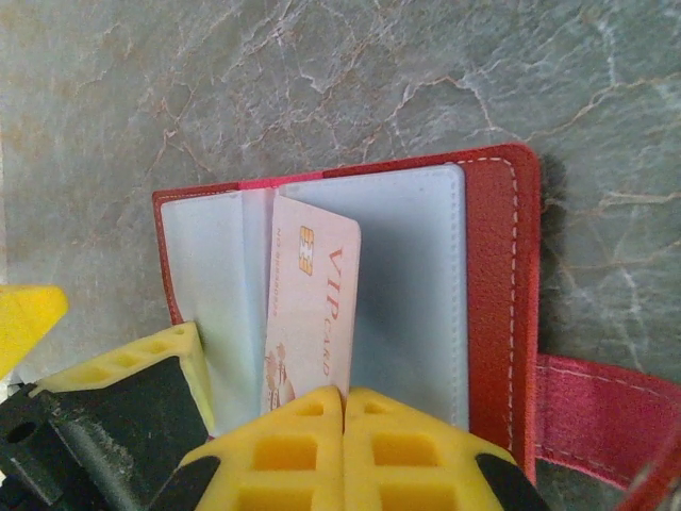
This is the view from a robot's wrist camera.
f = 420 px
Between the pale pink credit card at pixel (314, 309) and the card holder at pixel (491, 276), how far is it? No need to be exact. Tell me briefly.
About 41 mm.

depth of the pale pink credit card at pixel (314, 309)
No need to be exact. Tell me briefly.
It's roughly 100 mm from the lens.

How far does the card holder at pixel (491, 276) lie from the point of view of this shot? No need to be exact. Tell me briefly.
The camera is 81 mm from the card holder at pixel (491, 276).

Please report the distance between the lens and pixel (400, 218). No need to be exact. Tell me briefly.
92 mm, roughly.

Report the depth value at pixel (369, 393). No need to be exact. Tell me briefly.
I'd say 86 mm.

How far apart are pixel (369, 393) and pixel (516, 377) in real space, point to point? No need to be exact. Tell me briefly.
Approximately 29 mm.

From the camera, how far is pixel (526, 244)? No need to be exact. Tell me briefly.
About 77 mm from the camera.

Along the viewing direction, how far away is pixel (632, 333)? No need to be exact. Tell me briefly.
I'd estimate 73 mm.

